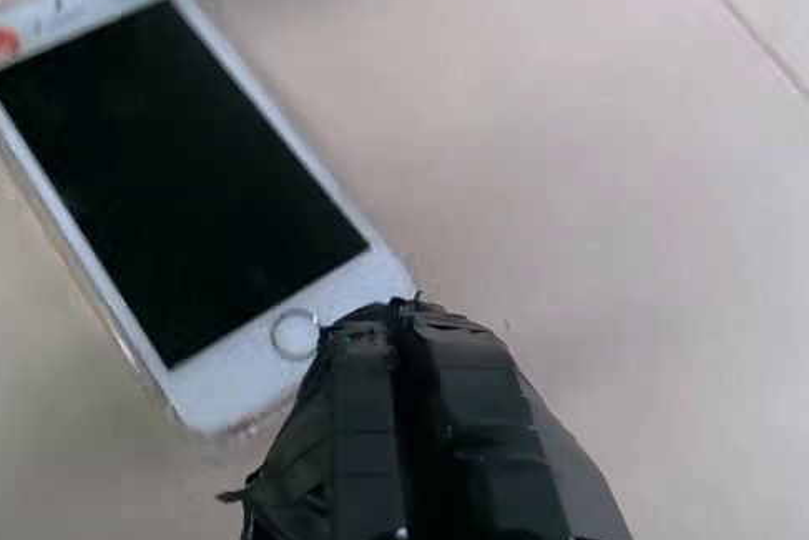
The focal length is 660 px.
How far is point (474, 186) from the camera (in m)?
0.160
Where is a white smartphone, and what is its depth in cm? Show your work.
Pixel: (206, 230)
Edge pixels: (66, 255), (270, 96)
Size in pixels = sqrt((270 - 66)**2 + (255 - 96)**2) = 259 px
Physical size ~ 6.3 cm
Depth = focal length * physical size / size in pixels = 660 * 6.3 / 259 = 16.1 cm
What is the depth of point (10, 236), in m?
0.144
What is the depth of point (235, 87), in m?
0.165
